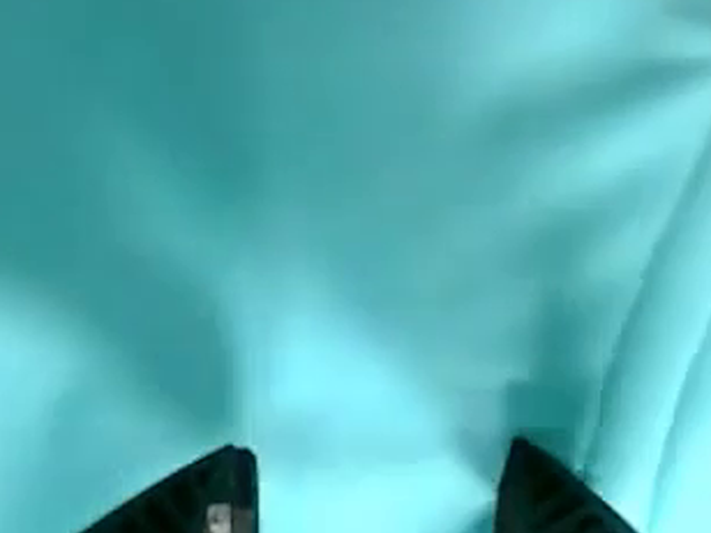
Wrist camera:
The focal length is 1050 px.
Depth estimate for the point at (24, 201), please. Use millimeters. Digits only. 130
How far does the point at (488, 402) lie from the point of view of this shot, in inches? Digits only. 5.4
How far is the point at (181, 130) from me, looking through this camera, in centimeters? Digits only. 13.0
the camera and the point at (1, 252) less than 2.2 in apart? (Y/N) N
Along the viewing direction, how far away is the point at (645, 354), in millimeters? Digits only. 135
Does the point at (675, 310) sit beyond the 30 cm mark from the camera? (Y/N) N
